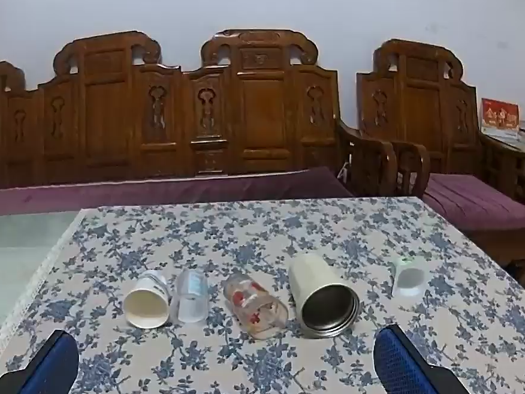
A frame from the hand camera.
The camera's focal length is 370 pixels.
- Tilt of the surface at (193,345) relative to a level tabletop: 0 degrees
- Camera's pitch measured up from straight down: 69 degrees
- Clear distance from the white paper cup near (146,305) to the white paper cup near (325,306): 18 cm
